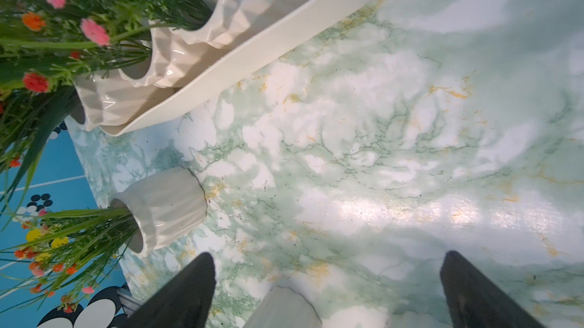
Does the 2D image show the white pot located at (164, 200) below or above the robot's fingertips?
The white pot located at (164, 200) appears above the robot's fingertips in the 2D image.
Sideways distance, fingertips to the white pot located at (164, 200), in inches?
7.8 inches left, approximately.
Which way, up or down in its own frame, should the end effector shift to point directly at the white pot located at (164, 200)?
Shift down.
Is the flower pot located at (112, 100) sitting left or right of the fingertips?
The answer is left.
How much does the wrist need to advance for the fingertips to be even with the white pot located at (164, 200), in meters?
That'd be 0.163 meters.
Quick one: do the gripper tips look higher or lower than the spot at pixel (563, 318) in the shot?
The gripper tips are higher in the shot.
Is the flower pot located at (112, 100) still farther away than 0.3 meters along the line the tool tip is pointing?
No
